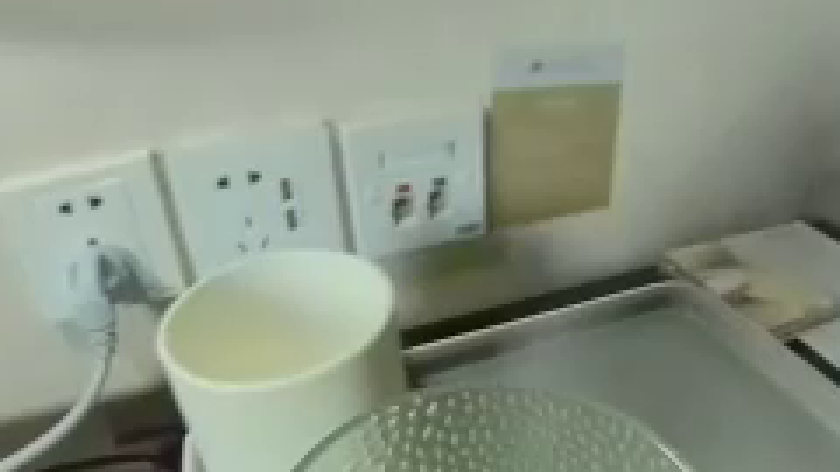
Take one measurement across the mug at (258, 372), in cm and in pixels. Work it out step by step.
Physical span ≈ 9.0 cm
Endpoints: (186, 437), (380, 266)
Span in the image = √((380 - 186)² + (437 - 266)²) = 259 px
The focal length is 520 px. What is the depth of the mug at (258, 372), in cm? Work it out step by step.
Distance from the camera = focal length · physical span / span in the image = 520 · 9.0 / 259 = 18.1 cm
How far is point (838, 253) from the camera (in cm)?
41.3
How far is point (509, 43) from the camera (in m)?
0.30
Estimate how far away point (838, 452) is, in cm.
23.8
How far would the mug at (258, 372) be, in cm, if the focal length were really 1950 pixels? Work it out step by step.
Distance from the camera = focal length · physical span / span in the image = 1950 · 9.0 / 259 = 67.8 cm
